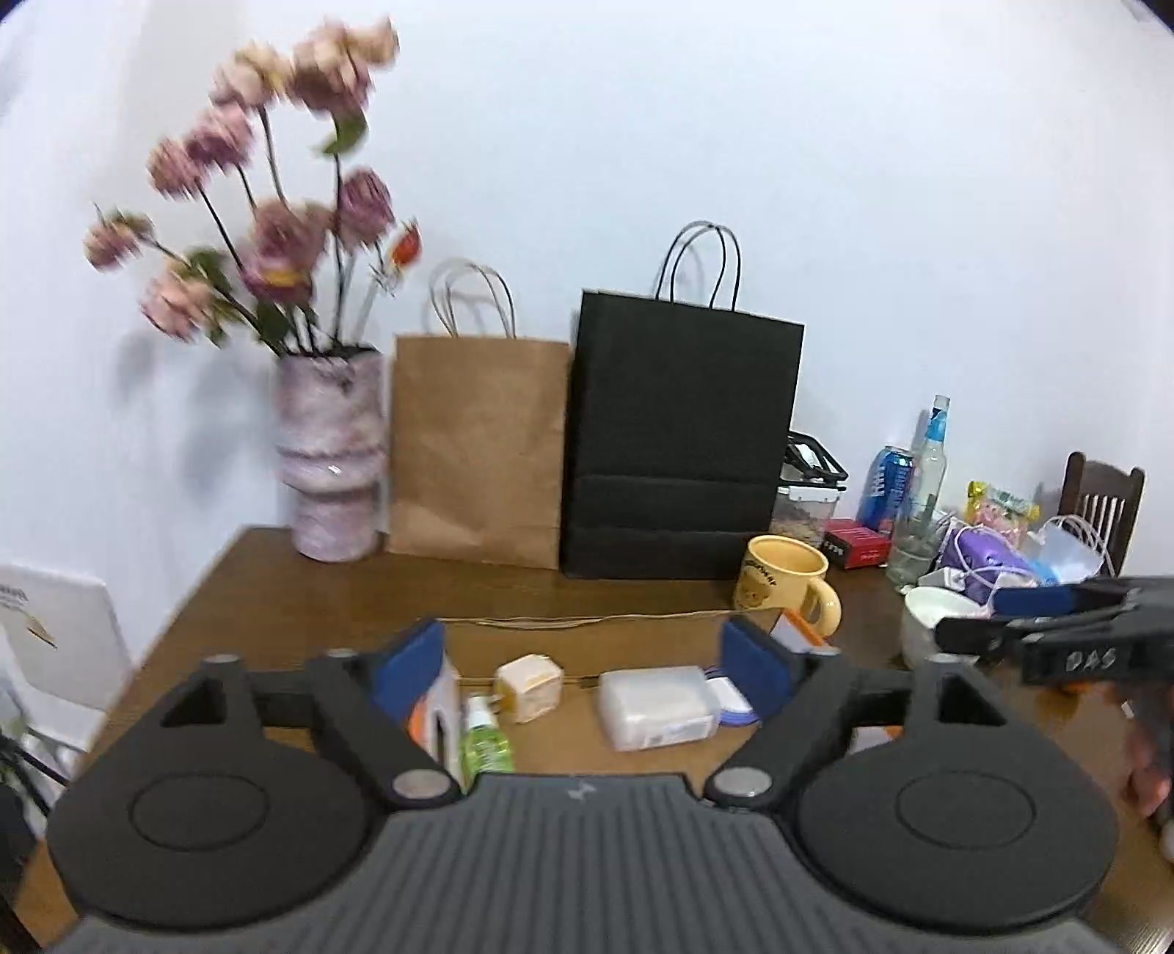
Query: How far from the white bowl at (927,604) is the black paper bag at (682,395)? Tell me briefly.
Result: 38.0 cm or so.
Query: depth of the white bowl at (927,604)
Tell me briefly.
Result: 53.9 cm, roughly.
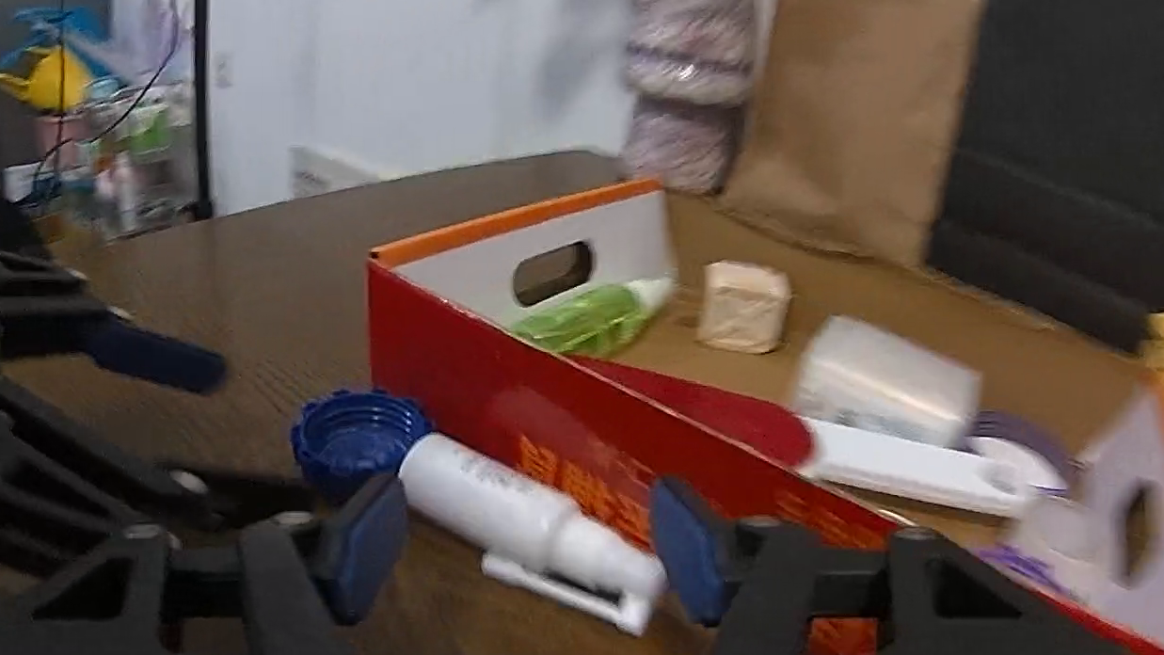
Query: How far from the green bottle at (598,321) is the white bottle at (530,530)? Tell me briefly.
Result: 16.0 cm or so.
Query: depth of the white bottle at (530,530)
Tell me briefly.
Result: 21.7 cm, roughly.
